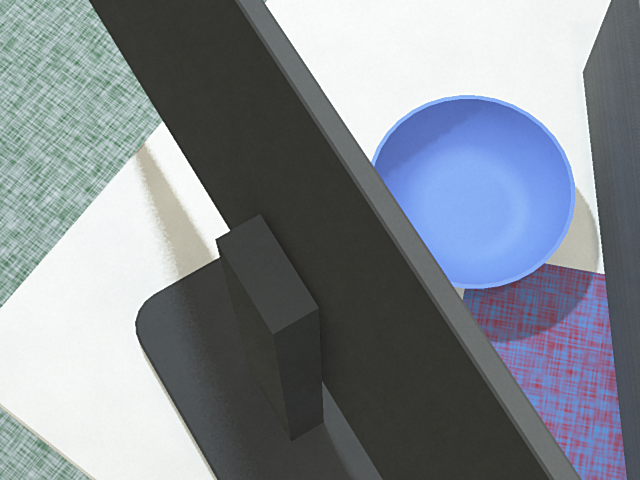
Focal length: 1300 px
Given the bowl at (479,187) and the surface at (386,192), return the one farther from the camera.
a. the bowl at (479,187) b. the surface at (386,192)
a
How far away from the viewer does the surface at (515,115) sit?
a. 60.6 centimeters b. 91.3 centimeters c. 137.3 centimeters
b
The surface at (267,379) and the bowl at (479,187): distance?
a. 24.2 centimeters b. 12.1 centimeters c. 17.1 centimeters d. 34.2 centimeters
a
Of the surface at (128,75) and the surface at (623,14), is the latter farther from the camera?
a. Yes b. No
b
